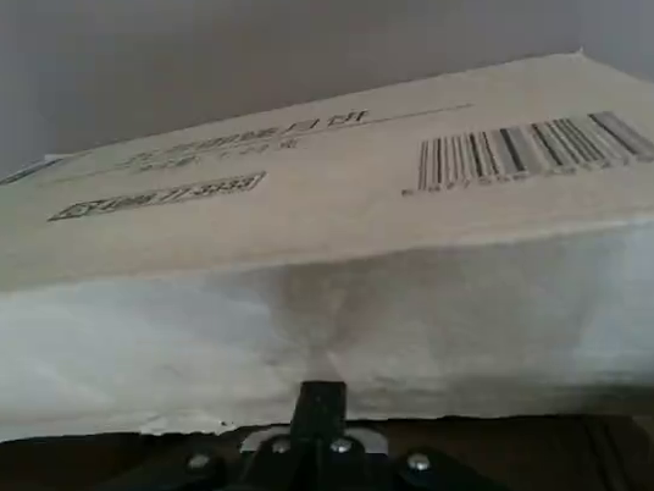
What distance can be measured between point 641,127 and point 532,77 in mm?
90

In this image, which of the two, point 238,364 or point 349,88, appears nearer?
point 238,364

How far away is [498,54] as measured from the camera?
247 millimetres

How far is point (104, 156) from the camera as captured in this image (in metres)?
0.267

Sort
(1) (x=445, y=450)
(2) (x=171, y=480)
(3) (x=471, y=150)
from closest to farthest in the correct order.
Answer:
(2) (x=171, y=480), (3) (x=471, y=150), (1) (x=445, y=450)

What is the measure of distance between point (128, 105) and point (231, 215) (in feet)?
0.675

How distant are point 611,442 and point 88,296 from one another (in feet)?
0.737

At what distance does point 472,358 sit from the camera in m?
0.122

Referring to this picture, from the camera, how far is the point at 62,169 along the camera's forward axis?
0.268 metres

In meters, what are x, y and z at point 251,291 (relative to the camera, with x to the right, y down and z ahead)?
(-0.018, 0.011, 0.116)

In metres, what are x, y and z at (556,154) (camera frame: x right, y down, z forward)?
(0.061, -0.024, 0.123)

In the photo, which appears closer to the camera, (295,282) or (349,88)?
(295,282)

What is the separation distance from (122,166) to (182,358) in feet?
0.425

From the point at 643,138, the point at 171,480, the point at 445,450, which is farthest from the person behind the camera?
the point at 445,450

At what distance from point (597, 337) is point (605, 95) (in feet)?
0.304

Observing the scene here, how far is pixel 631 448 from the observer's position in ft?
0.630

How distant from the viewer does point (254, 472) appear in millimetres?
97

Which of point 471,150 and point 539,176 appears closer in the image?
point 539,176

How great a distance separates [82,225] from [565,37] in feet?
0.784

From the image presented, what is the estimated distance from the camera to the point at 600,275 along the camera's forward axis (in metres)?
0.099

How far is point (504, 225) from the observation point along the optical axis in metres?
0.098

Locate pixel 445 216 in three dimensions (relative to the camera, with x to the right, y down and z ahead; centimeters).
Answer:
(2.7, -0.6, 10.7)

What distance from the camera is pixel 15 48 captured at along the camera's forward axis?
0.986ft
